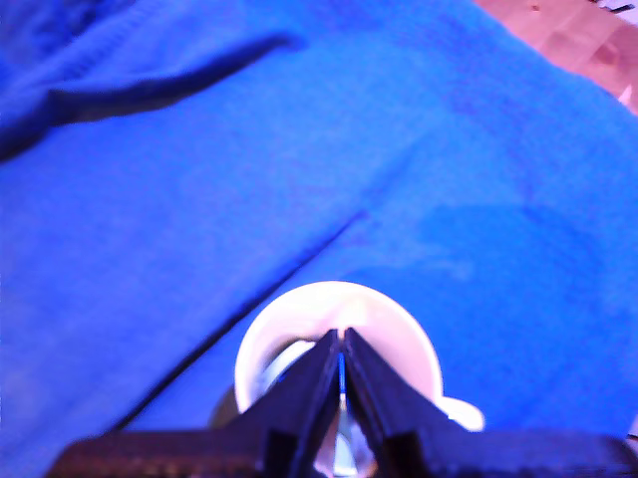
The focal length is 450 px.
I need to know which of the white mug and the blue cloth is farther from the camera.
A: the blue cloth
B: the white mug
A

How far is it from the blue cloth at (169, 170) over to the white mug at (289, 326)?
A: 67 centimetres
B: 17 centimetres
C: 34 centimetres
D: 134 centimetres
B

